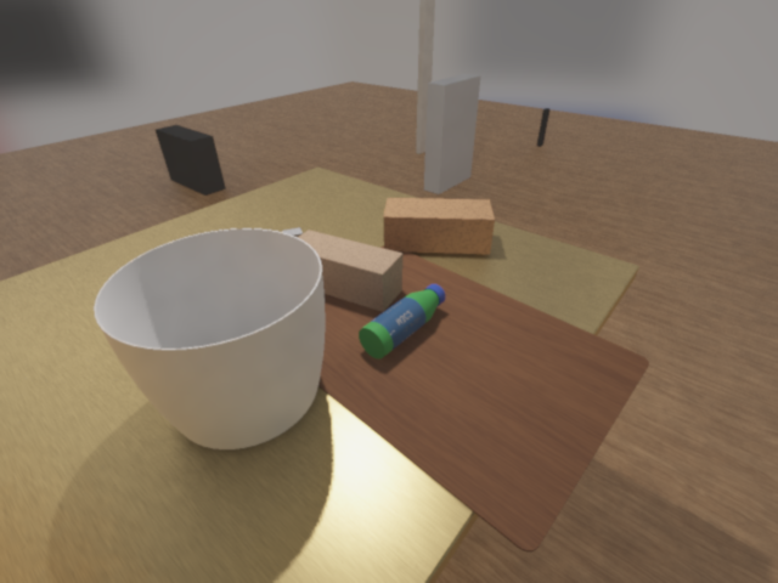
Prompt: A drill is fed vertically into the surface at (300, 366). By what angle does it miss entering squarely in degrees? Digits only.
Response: 84

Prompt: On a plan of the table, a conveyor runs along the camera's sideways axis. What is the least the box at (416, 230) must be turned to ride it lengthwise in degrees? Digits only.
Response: 5

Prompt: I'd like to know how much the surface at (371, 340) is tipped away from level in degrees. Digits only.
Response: 89

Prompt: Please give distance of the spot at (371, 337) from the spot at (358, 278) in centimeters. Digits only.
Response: 10.9

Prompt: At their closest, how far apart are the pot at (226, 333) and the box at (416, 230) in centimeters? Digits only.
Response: 24.8

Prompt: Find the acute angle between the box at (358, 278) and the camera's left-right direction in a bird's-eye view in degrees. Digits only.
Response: 28

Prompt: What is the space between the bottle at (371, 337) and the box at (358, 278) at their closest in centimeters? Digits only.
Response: 2.6

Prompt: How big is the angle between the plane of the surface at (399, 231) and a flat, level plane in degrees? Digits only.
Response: 90

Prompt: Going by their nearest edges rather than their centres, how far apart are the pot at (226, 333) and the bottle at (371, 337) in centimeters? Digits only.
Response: 5.2

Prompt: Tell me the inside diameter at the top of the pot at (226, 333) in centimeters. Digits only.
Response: 19.4

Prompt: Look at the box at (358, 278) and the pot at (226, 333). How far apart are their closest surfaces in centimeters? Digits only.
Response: 9.9

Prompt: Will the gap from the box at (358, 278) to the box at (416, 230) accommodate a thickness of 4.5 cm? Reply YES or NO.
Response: YES

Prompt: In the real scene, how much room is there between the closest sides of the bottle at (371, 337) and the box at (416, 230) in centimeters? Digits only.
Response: 14.1

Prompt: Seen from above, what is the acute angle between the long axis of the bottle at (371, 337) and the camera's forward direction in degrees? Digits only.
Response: 41

